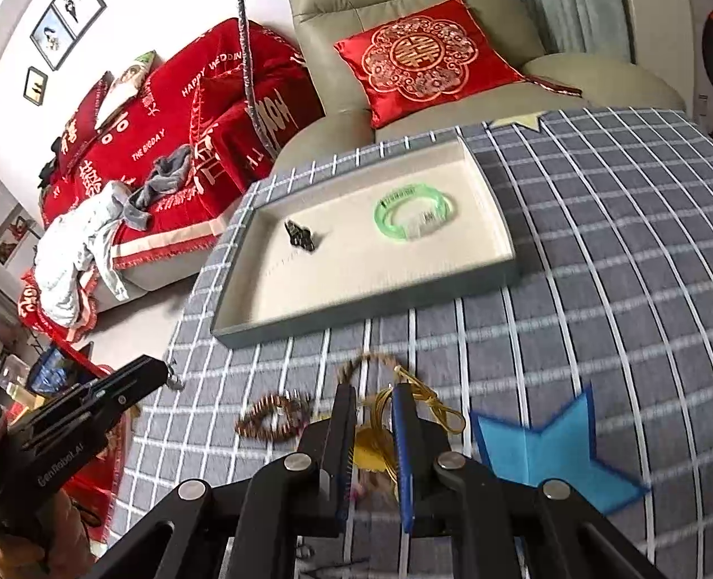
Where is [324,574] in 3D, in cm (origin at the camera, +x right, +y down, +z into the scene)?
(-2.4, 19.0, 17.3)

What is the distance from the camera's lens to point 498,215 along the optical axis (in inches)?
10.83

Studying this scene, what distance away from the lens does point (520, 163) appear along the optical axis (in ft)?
1.14

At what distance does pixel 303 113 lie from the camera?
4.126ft

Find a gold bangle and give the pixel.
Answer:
[380,420]

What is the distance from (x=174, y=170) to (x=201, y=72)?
1.733 ft

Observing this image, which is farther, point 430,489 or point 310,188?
point 310,188

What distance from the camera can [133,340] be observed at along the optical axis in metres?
1.59

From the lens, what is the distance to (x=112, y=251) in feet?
4.14

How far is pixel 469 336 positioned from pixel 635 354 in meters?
0.13

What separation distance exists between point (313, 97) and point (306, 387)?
137.2cm

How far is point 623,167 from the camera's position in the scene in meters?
0.28

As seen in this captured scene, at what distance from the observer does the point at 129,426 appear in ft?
2.25

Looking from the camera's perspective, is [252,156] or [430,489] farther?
[252,156]

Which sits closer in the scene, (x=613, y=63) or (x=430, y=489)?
(x=430, y=489)

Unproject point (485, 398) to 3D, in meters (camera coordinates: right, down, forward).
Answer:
(0.086, 0.072, 0.213)

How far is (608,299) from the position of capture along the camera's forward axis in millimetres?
212

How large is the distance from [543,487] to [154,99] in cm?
194.4
